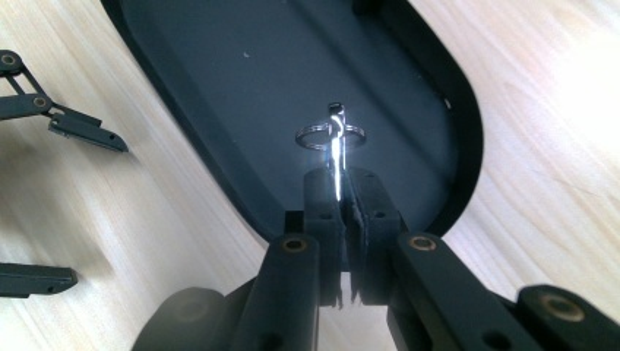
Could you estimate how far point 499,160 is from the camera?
0.696 feet

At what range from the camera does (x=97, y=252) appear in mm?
196

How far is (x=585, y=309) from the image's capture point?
5.4 cm

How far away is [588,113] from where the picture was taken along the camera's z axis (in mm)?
218

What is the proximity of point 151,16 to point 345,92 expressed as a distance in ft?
0.474

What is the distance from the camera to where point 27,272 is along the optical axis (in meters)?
0.167

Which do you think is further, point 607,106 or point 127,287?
point 607,106

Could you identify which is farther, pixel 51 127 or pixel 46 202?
pixel 46 202

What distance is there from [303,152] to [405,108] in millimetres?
74

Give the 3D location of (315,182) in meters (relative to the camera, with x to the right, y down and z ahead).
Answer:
(0.002, 0.002, 0.099)

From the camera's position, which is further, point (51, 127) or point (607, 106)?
point (607, 106)

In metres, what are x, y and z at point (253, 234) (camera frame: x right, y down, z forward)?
(-0.035, 0.037, 0.199)

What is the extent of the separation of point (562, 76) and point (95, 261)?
0.334 m

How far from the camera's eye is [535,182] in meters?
0.210

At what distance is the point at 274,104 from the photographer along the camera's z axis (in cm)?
21.0

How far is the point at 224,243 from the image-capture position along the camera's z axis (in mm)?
198

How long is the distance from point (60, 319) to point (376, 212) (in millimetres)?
214
